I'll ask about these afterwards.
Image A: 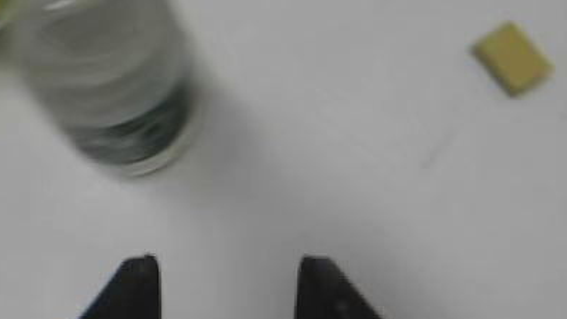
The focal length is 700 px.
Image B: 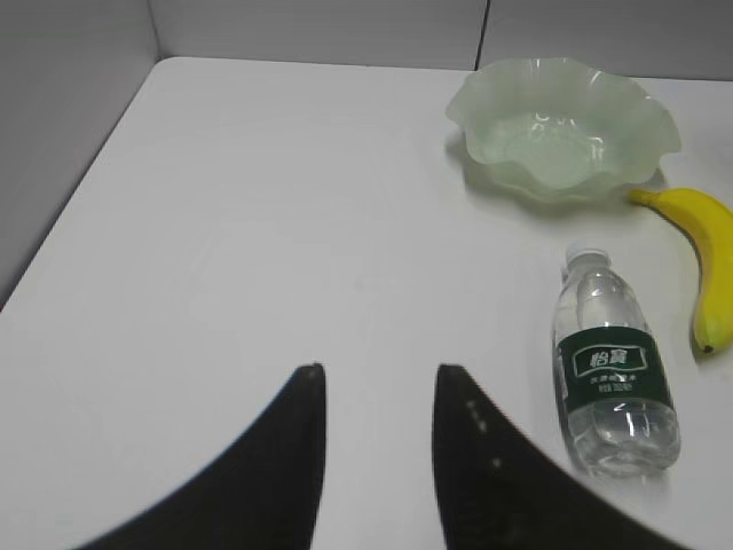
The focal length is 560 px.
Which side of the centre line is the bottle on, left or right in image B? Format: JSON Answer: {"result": "right"}
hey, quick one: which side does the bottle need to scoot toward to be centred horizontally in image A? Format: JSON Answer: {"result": "right"}
